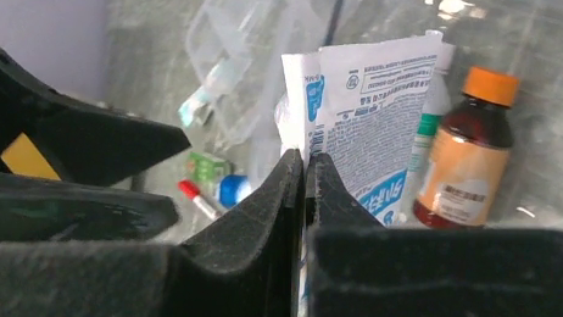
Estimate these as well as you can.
To put the packet @ (356, 96) on the opposite side of the orange cap @ (485, 84) in the camera's view, should it be moved right or left?
Right

If the arm is centered on the packet @ (356, 96) and needs to be centered on the orange cap @ (485, 84), does it move left or right in the camera view?
Right

Someone says the packet @ (356, 96) is nearer to the camera than the white bottle @ (436, 106). Are they right?
Yes

Turning the camera which way, right or left, would fail to move the white bottle @ (436, 106) toward the centre of the frame?
Left

Would the white bottle @ (436, 106) need a longer hook than the packet @ (356, 96) to pull it in to the camera?
Yes

